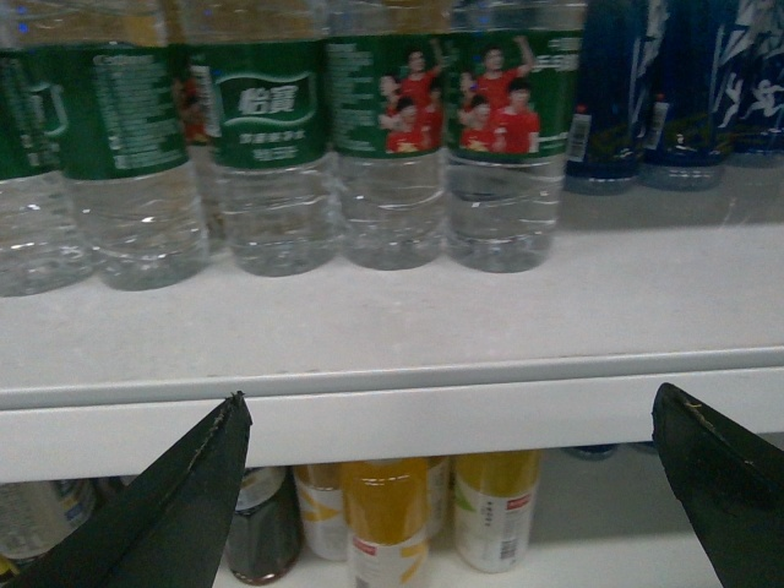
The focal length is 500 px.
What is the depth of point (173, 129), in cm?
23.5
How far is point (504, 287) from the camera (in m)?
0.258
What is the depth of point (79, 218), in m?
0.238
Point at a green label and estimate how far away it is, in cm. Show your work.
Position in the image: (260, 88)
Opposite edges: (256, 45), (263, 168)
Span in the image = √((263 − 256)² + (168 − 45)²) = 123 px
True span ≈ 5.3 cm
Depth = focal length × true span / span in the image = 500 × 5.3 / 123 = 21.5 cm
